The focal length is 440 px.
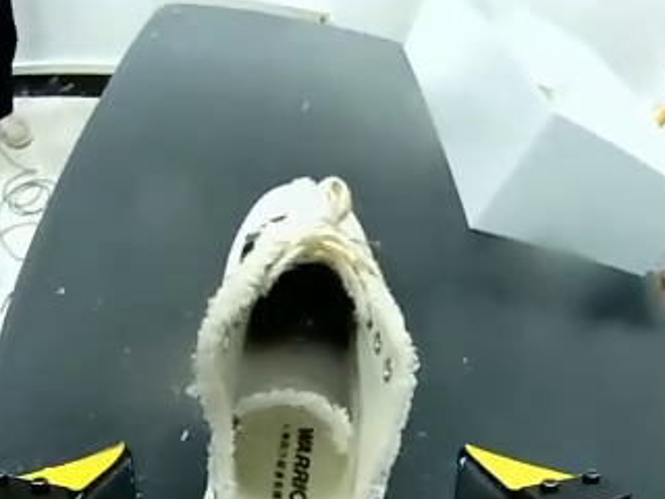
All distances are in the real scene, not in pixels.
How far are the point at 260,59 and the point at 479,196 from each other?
294 mm

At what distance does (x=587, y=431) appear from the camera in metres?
0.298

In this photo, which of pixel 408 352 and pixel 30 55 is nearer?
pixel 408 352

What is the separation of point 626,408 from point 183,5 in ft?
2.436

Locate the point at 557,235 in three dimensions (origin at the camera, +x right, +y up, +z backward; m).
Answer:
(0.229, 0.019, -0.405)

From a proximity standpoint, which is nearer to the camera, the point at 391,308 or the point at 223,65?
the point at 391,308

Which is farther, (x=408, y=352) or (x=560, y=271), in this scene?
(x=560, y=271)

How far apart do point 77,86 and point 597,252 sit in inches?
69.72

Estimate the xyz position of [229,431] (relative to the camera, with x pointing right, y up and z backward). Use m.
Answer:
(-0.039, -0.070, -0.156)

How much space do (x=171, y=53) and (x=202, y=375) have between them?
43.3cm

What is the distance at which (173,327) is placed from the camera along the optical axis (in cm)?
25.4

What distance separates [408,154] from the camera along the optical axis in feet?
1.438

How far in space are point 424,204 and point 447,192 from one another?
0.040 m

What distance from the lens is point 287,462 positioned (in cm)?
20.6

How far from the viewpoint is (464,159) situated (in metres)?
0.424

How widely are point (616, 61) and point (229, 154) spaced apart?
1.694 m

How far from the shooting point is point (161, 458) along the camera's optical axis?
0.203 metres

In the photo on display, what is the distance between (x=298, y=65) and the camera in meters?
0.495

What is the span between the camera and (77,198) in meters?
0.293

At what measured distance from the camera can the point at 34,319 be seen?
0.743 feet

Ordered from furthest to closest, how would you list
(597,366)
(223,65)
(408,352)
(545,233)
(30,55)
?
(30,55) > (223,65) > (545,233) > (597,366) > (408,352)

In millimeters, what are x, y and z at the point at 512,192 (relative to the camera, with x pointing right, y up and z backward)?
(157, 53, -361)

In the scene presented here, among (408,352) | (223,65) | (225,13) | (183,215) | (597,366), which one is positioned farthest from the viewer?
(225,13)
